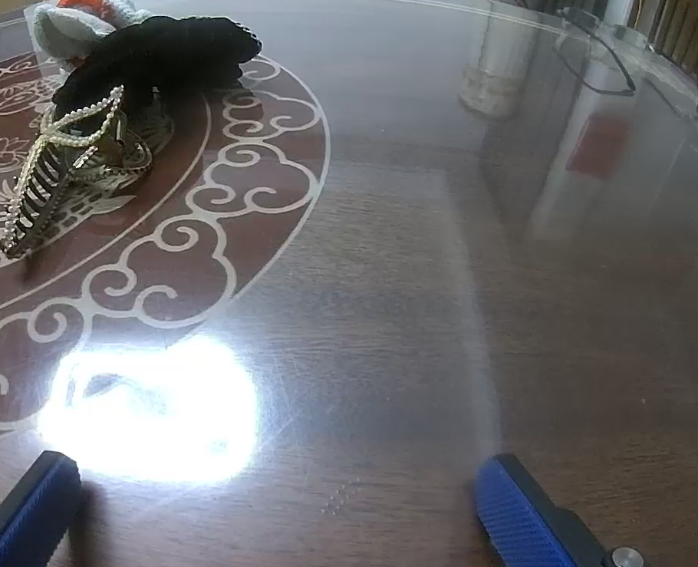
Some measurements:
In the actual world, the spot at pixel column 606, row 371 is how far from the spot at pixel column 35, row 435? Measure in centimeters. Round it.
The spot at pixel column 606, row 371 and the spot at pixel column 35, row 435 are 18 centimeters apart.
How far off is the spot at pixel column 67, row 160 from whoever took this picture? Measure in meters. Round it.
The spot at pixel column 67, row 160 has a depth from the camera of 0.16 meters.
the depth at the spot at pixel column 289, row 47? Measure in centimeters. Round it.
From where the picture was taken, the spot at pixel column 289, row 47 is about 28 centimeters away.
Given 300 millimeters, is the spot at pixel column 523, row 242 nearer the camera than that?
yep
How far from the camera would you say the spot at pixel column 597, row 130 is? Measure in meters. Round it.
The range from the camera to the spot at pixel column 597, row 130 is 0.25 meters.
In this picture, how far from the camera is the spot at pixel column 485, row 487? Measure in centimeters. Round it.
The spot at pixel column 485, row 487 appears at a camera distance of 10 centimeters.
